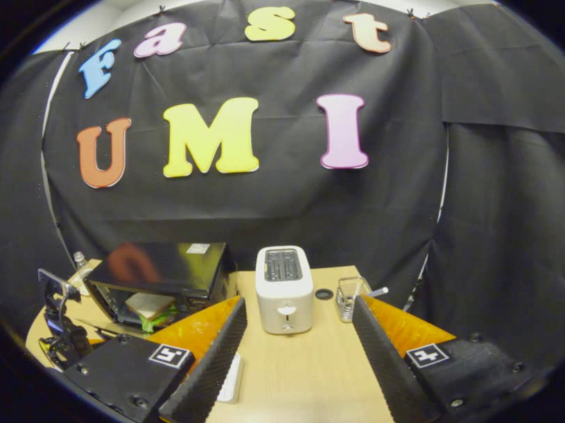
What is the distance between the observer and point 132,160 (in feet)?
2.373

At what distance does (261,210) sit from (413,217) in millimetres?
606

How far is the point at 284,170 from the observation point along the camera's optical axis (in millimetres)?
750

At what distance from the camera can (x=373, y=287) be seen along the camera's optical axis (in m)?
0.890

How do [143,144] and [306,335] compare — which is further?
[143,144]

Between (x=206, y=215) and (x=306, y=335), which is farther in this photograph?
(x=206, y=215)

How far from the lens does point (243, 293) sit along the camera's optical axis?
0.619 m

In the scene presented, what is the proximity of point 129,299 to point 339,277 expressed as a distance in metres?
0.649

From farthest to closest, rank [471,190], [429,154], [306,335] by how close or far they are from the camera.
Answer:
[429,154]
[471,190]
[306,335]

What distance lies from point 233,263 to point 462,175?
88.1 centimetres

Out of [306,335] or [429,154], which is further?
[429,154]

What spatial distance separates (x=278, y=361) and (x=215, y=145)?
29.59 inches

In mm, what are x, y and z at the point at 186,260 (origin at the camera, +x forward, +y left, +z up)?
(499, 236, -136)

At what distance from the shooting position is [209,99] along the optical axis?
2.240 ft

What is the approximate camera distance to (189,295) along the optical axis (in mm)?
375

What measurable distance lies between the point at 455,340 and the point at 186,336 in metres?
0.130

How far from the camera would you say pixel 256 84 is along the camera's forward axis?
26.55 inches

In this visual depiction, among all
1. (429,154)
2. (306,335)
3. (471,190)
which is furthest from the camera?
(429,154)

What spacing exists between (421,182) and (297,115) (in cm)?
55.2

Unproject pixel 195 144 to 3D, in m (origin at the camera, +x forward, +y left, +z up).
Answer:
(0.727, 0.317, 0.275)

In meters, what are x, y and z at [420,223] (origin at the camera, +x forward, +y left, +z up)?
(0.798, -0.573, -0.058)

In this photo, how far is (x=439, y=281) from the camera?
28.98 inches

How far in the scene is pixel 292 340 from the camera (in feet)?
1.392
